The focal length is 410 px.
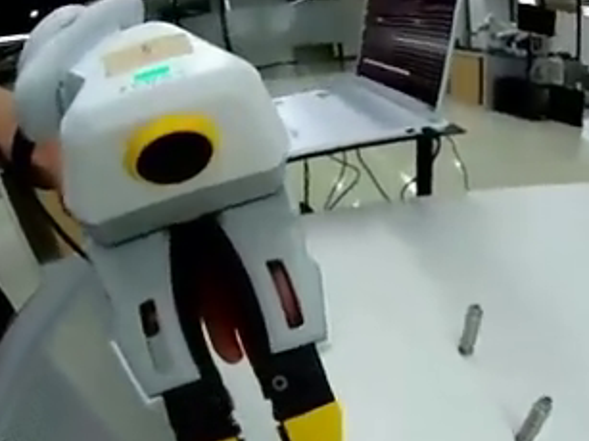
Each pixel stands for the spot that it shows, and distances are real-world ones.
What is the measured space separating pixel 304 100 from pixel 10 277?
2.335 m

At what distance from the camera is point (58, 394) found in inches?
9.44

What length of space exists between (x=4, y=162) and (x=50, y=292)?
0.113 metres

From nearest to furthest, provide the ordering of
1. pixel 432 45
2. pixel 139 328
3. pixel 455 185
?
pixel 139 328, pixel 432 45, pixel 455 185

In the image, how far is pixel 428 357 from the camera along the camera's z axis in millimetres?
360

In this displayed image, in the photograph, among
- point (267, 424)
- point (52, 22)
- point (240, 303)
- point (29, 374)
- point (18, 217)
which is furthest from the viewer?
point (18, 217)

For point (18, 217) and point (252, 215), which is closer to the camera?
point (252, 215)

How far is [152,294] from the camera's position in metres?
0.137

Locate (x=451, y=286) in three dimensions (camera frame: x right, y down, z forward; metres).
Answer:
(0.187, 0.072, 0.453)

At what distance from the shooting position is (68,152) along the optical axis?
101 millimetres

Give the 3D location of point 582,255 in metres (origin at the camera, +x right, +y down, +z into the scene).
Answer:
(0.420, 0.025, 0.489)

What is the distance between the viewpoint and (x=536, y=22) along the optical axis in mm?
4099

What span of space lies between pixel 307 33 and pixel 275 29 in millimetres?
473

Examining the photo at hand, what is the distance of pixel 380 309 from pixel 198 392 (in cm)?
33.4

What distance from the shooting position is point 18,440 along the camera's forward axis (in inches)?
7.35

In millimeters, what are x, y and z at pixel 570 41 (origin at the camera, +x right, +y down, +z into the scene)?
(3604, -2683, 4170)

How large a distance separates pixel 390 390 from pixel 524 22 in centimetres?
553.8

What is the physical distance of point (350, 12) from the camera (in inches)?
216.08

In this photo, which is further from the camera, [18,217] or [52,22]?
[18,217]

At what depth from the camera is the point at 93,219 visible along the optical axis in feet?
0.399

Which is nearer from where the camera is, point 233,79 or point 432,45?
point 233,79

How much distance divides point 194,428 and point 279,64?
6.164 metres

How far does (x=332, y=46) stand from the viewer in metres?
5.713
